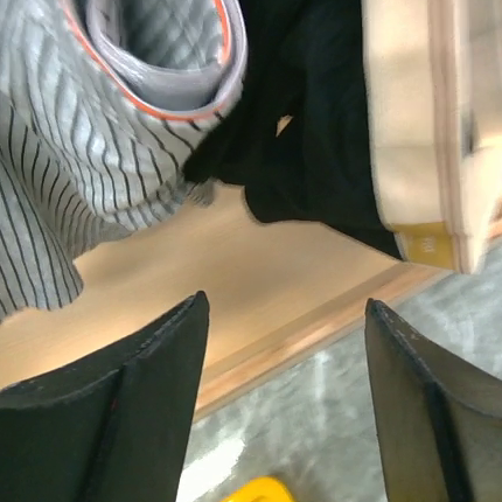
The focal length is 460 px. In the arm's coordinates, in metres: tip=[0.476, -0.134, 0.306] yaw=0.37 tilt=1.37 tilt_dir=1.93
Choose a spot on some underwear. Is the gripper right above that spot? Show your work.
Underwear: pixel (318, 111)
Where the gripper would land: (274, 426)
Offset right in the picture: about 0.009 m
Offset up in the picture: about 0.070 m
Picture right, in the arm's axes = (cos(yaw), sin(yaw)) = (cos(0.37), sin(0.37)) = (0.932, 0.362)
Picture up, in the arm's axes = (-sin(yaw), cos(yaw)) = (-0.362, 0.932)
Move = offset right * picture right + offset up * picture up = 0.009 * (0.932, 0.362) + 0.070 * (-0.362, 0.932) = (-0.017, 0.068) m
Goal = tip + move = (0.476, -0.134) + (-0.017, 0.068) = (0.459, -0.066) m
Distance to move = sqrt((-0.017)^2 + 0.068^2) = 0.070 m
Lined up (within 0.02 m)? 0.070 >= 0.02, so no
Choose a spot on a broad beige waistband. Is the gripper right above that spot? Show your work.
Broad beige waistband: pixel (434, 100)
Where the gripper would land: (274, 426)
Offset right in the picture: about 0.044 m
Offset up in the picture: about 0.058 m
Picture right, in the arm's axes = (cos(yaw), sin(yaw)) = (cos(0.37), sin(0.37)) = (0.932, 0.362)
Picture up, in the arm's axes = (-sin(yaw), cos(yaw)) = (-0.362, 0.932)
Move = offset right * picture right + offset up * picture up = 0.044 * (0.932, 0.362) + 0.058 * (-0.362, 0.932) = (0.020, 0.070) m
Goal = tip + move = (0.476, -0.134) + (0.020, 0.070) = (0.496, -0.064) m
Distance to move = sqrt(0.020^2 + 0.070^2) = 0.073 m
Lined up (within 0.02 m)? 0.073 >= 0.02, so no
